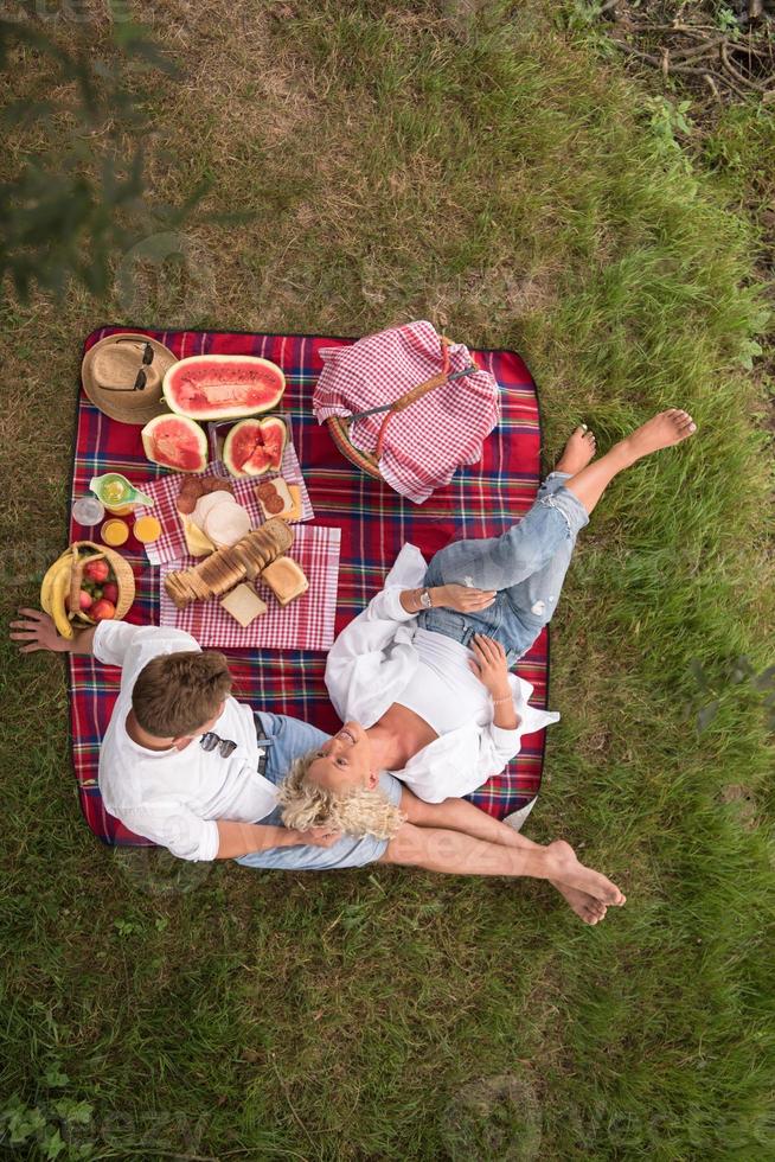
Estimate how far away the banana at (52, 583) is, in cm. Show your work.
Edges: (68, 549), (46, 613)
Actual span ≈ 34.4 cm
Span in pixels = √((68 − 46)² + (613 − 549)²) = 68 px
Focal length ≈ 800 px
Depth = focal length × actual span ÷ span in pixels = 800 × 34.4 ÷ 68 = 404.7 cm
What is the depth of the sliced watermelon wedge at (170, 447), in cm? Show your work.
Edges: (142, 443), (208, 443)
Actual span ≈ 34.5 cm
Span in pixels = 208 − 142 = 66 px
Depth = focal length × actual span ÷ span in pixels = 800 × 34.5 ÷ 66 = 418.2 cm
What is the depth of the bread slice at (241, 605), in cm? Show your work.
Edges: (231, 590), (255, 620)
Actual span ≈ 20.3 cm
Span in pixels = √((255 − 231)² + (620 − 590)²) = 38 px
Depth = focal length × actual span ÷ span in pixels = 800 × 20.3 ÷ 38 = 427.4 cm
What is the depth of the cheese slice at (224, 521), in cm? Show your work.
Edges: (207, 537), (245, 509)
Actual span ≈ 25.1 cm
Span in pixels = √((245 − 207)² + (537 − 509)²) = 47 px
Depth = focal length × actual span ÷ span in pixels = 800 × 25.1 ÷ 47 = 427.2 cm
